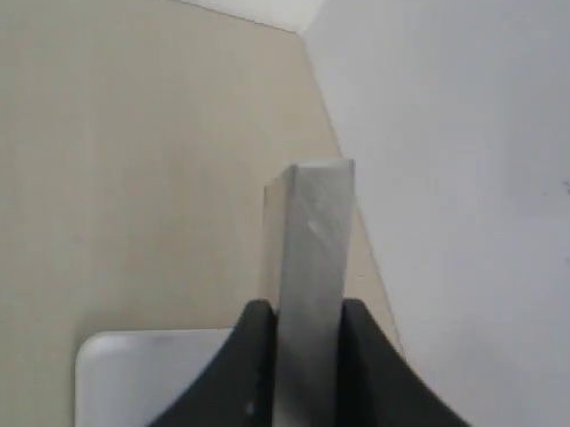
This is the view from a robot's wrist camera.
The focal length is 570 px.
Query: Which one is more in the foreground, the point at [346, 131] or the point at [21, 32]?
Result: the point at [21, 32]
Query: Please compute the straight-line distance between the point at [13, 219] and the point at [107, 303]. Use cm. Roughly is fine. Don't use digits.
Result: thirteen centimetres
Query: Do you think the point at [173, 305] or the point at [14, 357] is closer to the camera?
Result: the point at [14, 357]
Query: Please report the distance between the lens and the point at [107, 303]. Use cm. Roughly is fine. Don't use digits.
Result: sixty-two centimetres
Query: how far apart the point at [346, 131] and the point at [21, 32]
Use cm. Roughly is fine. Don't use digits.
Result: forty-nine centimetres
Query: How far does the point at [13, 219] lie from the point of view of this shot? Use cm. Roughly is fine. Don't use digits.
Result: sixty-two centimetres
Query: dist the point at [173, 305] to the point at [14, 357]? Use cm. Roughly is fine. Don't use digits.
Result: seventeen centimetres
